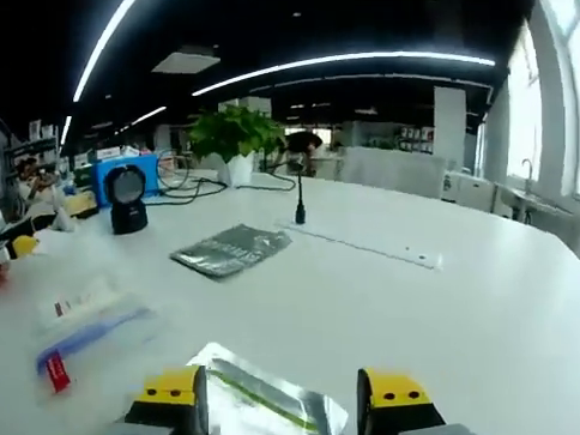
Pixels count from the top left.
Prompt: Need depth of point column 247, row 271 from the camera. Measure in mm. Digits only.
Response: 296

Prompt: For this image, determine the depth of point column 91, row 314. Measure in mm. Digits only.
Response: 176

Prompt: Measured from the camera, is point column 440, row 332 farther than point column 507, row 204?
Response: no

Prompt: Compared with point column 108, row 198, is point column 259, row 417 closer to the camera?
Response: yes

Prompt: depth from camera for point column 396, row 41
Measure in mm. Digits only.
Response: 2760

